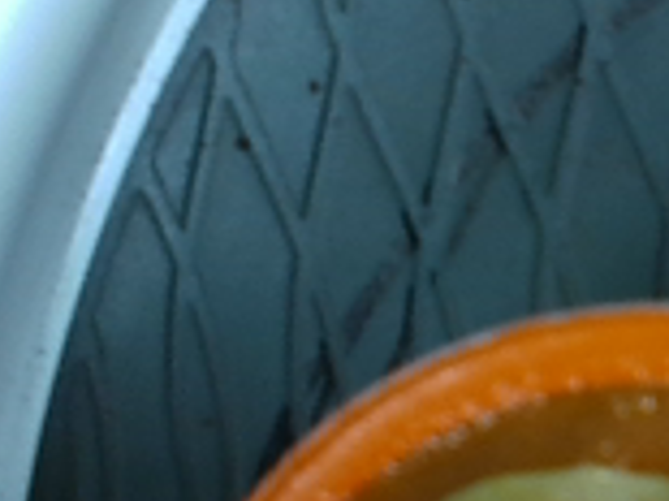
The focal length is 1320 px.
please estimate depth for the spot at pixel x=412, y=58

around 10.5 cm

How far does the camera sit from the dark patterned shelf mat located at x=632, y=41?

around 10.2 cm

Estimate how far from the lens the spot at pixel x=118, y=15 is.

around 10.3 cm

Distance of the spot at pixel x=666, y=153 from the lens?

around 10.3 cm

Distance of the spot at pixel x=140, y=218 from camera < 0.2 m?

yes

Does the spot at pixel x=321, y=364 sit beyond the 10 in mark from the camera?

no

